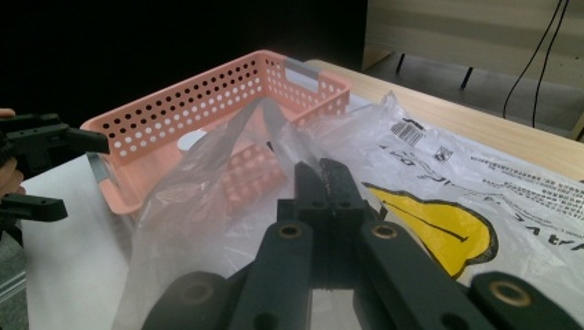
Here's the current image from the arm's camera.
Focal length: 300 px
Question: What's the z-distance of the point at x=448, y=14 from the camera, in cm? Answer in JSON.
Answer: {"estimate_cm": 131.7}

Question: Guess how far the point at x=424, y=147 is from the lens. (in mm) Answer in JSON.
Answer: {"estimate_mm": 355}

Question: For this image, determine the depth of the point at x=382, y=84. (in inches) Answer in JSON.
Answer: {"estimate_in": 21.7}

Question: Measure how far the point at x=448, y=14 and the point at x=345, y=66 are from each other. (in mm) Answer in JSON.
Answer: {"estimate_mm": 499}

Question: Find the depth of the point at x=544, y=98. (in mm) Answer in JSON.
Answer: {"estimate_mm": 1477}

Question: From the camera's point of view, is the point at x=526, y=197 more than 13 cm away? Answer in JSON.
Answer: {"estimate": true}

